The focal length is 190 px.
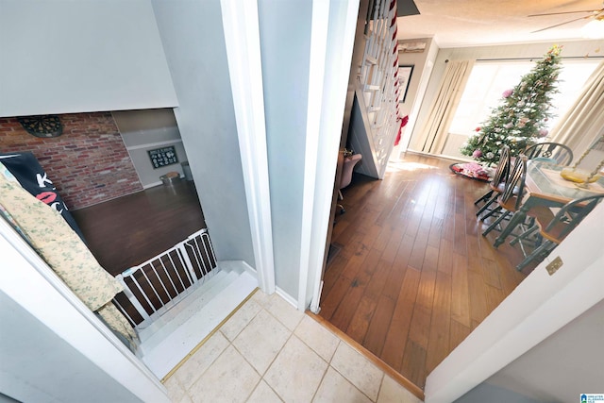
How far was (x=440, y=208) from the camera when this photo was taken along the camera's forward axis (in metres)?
2.78

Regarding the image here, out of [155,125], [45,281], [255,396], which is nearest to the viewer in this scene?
[45,281]

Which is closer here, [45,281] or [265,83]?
[45,281]

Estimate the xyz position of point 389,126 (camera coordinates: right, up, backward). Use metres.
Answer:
(1.42, 1.22, -3.08)

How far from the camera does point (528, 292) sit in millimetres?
576

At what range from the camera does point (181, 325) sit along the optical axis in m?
1.29

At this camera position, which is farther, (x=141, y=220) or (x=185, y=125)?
(x=141, y=220)

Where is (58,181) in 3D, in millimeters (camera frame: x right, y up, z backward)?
(-4155, 338, -3217)

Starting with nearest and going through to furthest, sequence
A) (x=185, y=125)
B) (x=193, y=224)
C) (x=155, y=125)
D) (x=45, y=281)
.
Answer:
(x=45, y=281), (x=185, y=125), (x=193, y=224), (x=155, y=125)

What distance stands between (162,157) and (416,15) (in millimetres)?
5410

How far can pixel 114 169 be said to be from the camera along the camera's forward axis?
3.77 m

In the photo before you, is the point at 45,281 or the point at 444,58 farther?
the point at 444,58

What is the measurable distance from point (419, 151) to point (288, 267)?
5.40 meters

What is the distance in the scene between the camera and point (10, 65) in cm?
74

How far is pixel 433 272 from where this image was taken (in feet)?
5.80

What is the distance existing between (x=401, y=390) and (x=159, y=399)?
49.2 inches

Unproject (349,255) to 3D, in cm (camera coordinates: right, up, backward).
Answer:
(48, -54, -191)

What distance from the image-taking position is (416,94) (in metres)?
4.02

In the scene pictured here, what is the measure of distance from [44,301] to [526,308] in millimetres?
1428

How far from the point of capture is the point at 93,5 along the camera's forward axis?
853 millimetres

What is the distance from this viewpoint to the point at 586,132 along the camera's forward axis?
3.47 metres

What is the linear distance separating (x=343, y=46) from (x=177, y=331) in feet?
5.76

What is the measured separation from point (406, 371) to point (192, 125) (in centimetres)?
207
